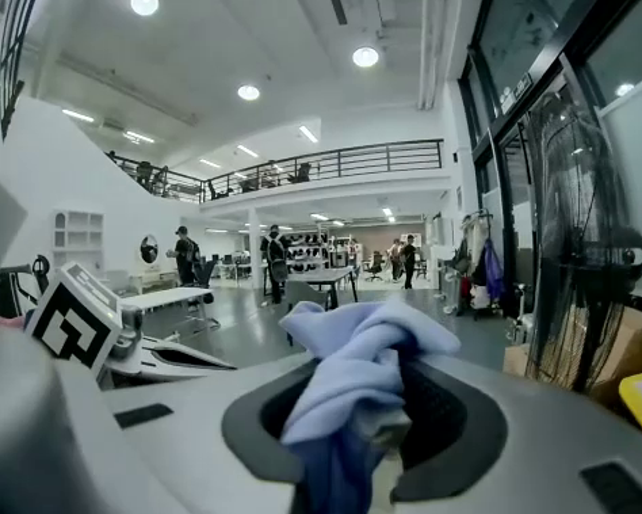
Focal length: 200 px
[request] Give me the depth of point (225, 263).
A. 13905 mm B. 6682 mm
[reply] B
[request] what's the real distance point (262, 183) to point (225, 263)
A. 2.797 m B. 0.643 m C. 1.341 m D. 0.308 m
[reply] A
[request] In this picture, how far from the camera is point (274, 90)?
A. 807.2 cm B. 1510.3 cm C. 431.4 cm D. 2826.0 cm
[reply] C
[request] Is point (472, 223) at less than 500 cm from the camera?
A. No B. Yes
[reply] B
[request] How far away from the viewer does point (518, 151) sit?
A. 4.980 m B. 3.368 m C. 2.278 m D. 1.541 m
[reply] D
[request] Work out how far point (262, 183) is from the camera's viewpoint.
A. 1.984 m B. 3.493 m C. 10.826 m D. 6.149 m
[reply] D
